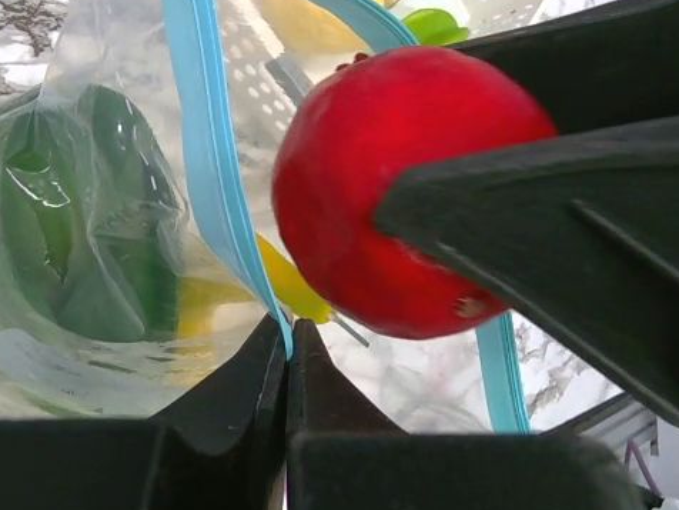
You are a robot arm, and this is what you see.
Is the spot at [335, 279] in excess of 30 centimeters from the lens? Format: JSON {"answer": false}
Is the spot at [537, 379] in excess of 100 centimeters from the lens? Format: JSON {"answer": false}
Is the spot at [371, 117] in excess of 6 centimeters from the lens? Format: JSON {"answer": true}
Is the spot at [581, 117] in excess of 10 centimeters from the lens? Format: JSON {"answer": true}
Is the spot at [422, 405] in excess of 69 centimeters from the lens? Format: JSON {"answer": false}
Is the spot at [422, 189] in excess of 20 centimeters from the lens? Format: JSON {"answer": false}
